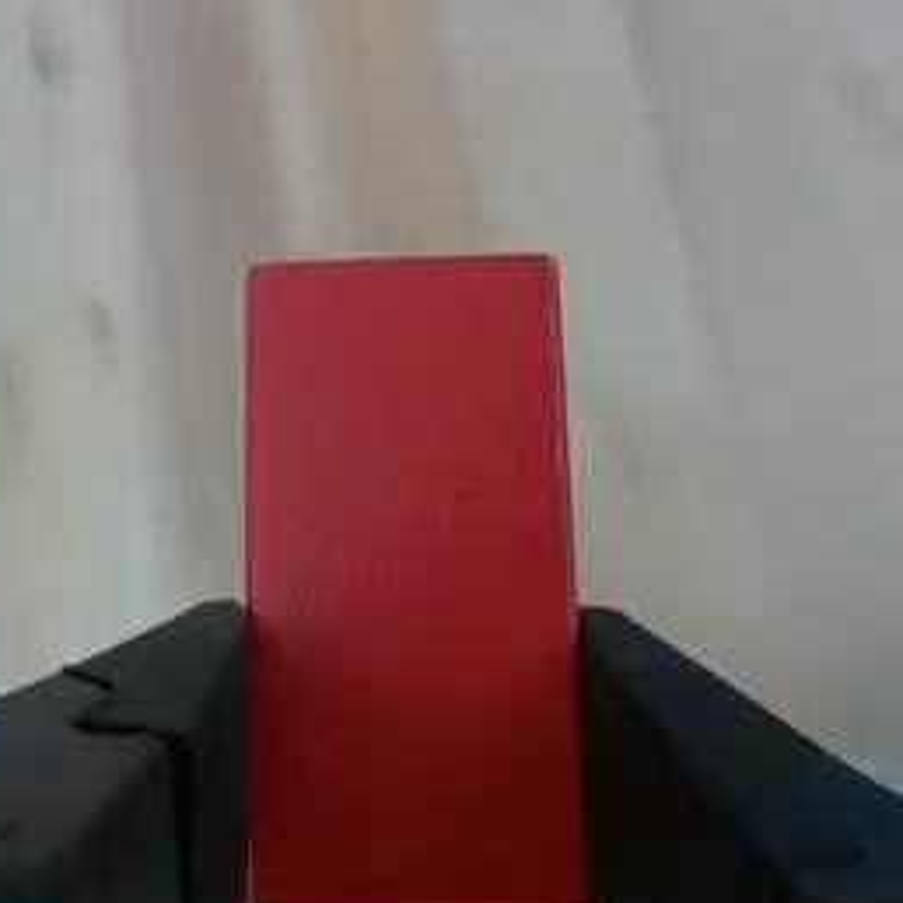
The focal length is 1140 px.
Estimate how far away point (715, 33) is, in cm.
26.8
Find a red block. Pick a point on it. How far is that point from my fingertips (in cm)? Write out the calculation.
Where the fingertips would meet: at (404, 671), depth ≈ 11.0 cm
Red block: at (407, 575), depth ≈ 10.3 cm
Ahead = object depth - fingertip depth = 10.3 - 11.0 = -0.7 cm
Right of the fingertips ≈ 0.0 cm
Down from the fingertips ≈ -1.0 cm
Total distance = √(ahead² + right² + down²) = √((-0.7)² + 0.0² + (-1.0)²) = 1.2 cm
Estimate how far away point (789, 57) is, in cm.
26.4
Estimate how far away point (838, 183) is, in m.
0.255
